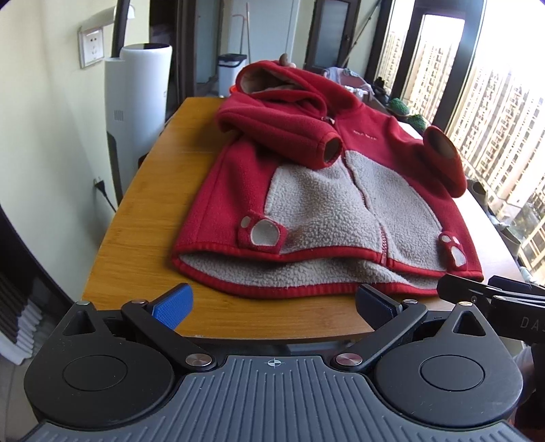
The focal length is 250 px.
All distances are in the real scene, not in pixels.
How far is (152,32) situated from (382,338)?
2587 mm

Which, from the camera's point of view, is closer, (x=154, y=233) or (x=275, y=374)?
(x=275, y=374)

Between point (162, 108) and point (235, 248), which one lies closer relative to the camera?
point (235, 248)

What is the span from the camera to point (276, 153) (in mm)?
344

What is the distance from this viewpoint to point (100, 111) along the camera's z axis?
1.832ft

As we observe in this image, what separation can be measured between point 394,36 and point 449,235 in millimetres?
2468

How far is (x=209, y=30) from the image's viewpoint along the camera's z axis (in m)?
1.902

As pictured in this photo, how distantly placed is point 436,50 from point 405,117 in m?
0.602

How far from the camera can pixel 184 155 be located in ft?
1.166

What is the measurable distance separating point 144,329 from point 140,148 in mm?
542

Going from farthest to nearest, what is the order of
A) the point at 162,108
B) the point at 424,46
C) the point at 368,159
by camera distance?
the point at 424,46 > the point at 162,108 > the point at 368,159

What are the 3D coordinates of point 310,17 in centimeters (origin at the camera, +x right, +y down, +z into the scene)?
(38.0, -204.9, 188.2)

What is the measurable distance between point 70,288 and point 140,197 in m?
0.500

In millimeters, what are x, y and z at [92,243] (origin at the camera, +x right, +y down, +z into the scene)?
(-544, 59, 630)

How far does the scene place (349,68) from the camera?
2.233m

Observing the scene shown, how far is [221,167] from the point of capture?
1.008ft

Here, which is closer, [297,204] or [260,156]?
[297,204]

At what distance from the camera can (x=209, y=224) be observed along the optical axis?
9.43 inches

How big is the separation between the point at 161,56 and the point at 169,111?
1.490 metres

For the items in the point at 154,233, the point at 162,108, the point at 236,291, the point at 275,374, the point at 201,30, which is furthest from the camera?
the point at 201,30

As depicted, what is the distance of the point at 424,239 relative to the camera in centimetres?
26.5

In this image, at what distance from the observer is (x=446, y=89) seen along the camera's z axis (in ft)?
3.497

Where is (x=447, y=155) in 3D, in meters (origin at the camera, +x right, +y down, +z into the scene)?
(0.267, -0.105, 0.311)
